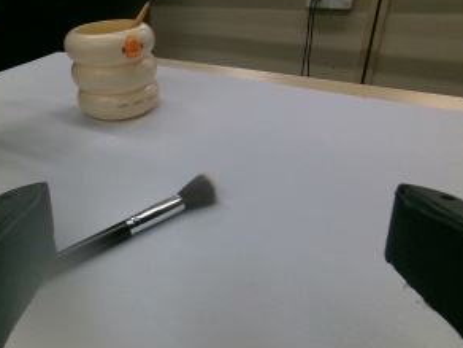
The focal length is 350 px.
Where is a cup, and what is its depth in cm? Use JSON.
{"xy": [108, 46], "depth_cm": 35.8}
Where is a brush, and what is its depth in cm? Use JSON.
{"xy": [197, 196], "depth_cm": 26.4}
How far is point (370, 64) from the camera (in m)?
1.393
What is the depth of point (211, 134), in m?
0.368
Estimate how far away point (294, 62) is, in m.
1.520
